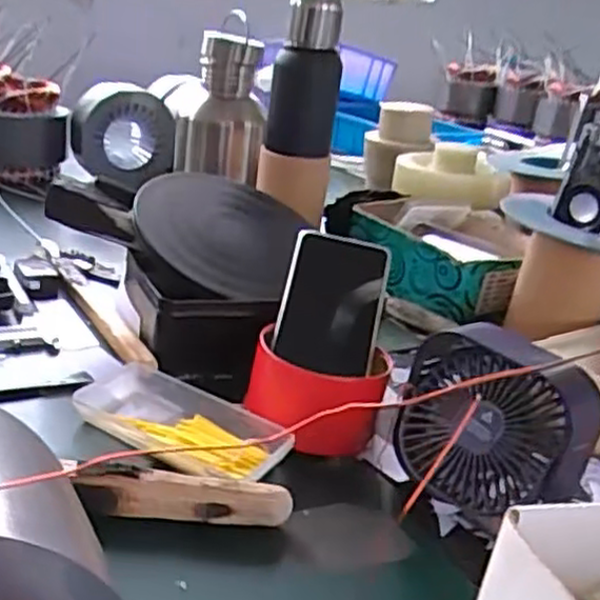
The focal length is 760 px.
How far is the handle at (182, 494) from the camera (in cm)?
47.6
